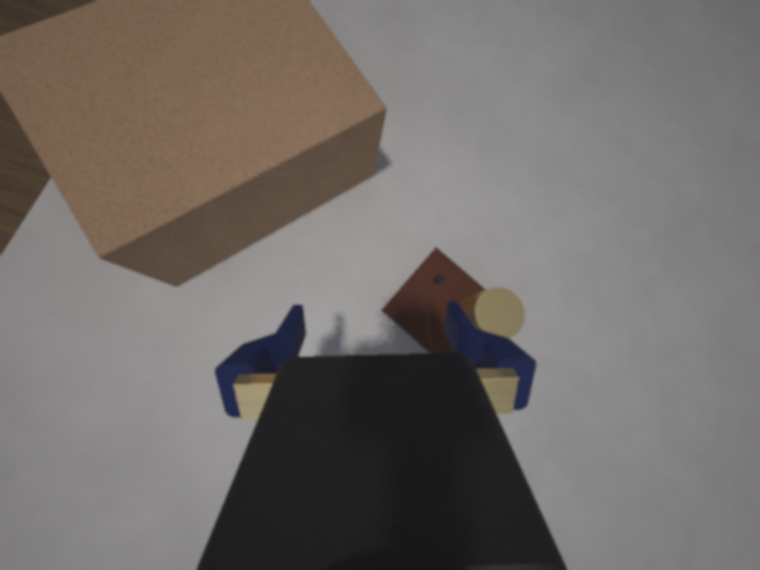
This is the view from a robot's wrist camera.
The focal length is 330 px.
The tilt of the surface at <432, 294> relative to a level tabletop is 0°.
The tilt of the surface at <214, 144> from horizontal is 0°.
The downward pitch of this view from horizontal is 77°.
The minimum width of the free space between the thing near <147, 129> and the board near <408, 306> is 9cm.
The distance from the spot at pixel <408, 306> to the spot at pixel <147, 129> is 21cm.
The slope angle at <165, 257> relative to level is 90°.
